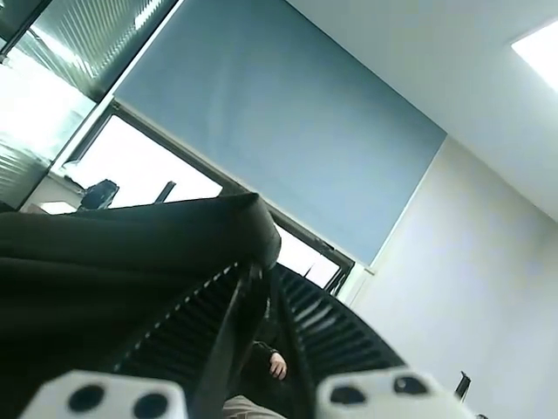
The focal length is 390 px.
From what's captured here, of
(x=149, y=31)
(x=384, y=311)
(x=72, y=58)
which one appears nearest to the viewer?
(x=72, y=58)

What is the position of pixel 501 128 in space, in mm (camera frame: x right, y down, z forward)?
(1339, -506, 2467)

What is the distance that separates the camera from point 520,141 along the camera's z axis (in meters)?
2.495

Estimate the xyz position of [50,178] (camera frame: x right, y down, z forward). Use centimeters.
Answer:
(-136.8, -18.0, 227.6)

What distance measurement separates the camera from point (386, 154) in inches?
105.66

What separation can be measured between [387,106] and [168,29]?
1.452 m

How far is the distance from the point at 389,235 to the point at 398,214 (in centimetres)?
15.8

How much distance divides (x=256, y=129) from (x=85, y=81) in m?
0.965

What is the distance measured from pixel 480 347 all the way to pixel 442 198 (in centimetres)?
120.8

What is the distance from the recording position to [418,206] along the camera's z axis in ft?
9.418

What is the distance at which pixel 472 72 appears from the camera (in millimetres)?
2181

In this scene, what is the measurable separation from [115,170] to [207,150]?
1.918 ft

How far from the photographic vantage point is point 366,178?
8.760ft

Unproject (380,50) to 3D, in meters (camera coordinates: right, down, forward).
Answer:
(0.558, -0.955, 2.363)

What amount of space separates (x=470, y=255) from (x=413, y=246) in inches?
18.86

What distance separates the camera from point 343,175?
8.626 ft

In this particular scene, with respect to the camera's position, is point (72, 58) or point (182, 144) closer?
point (72, 58)

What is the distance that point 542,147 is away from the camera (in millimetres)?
2449

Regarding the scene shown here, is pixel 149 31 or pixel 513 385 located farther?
pixel 513 385

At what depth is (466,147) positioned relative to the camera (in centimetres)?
288.2

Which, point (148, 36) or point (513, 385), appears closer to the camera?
point (148, 36)

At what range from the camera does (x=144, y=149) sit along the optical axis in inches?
96.88

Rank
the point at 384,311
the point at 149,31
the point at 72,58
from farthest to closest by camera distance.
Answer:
the point at 384,311
the point at 149,31
the point at 72,58
